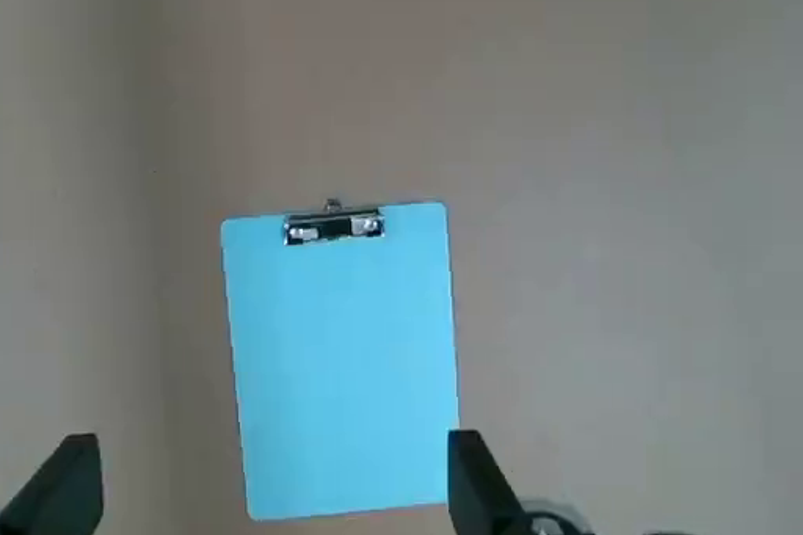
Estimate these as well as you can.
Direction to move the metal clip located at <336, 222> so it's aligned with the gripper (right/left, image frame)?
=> left
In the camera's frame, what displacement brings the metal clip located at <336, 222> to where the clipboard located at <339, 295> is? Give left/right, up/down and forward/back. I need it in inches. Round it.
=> right 0, down 3 and forward 0
